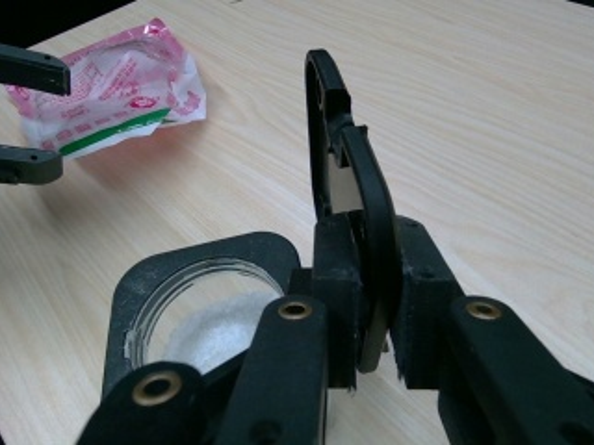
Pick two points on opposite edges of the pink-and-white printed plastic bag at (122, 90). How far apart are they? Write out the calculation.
Actual span ≈ 14.1 cm
Edges: (25, 130), (194, 62)
Span in the image = √((194 - 25)² + (130 - 62)²) = 182 px
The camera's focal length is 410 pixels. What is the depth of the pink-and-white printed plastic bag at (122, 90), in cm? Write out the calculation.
Depth = focal length · actual span / span in the image = 410 · 14.1 / 182 = 31.8 cm
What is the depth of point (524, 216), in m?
0.267
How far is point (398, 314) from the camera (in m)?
0.082
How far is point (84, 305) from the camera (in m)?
0.247
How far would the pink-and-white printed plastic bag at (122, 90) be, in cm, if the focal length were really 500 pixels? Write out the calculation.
Depth = focal length · actual span / span in the image = 500 · 14.1 / 182 = 38.7 cm
